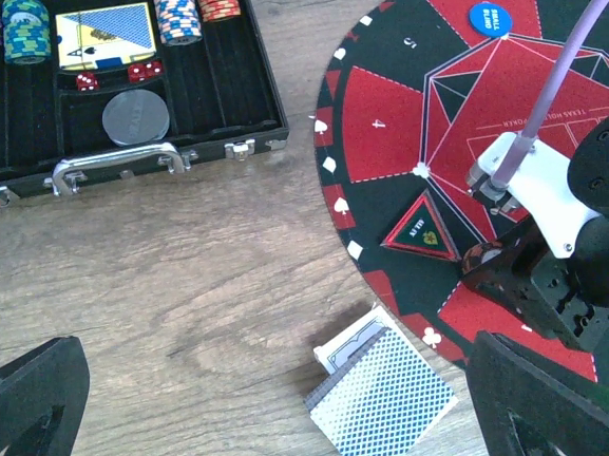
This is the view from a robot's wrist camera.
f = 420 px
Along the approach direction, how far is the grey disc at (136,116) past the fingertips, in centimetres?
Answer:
31.0 centimetres
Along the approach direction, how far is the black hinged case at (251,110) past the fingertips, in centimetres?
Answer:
32.8 centimetres
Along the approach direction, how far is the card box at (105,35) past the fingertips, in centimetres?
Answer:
36.5 centimetres
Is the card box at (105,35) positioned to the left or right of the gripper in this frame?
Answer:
left
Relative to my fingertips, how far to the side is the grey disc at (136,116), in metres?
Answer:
left by 0.129 metres
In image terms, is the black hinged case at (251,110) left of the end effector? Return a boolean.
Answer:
true
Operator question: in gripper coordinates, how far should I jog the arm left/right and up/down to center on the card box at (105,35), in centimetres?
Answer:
left by 16.8 centimetres and up by 5.6 centimetres
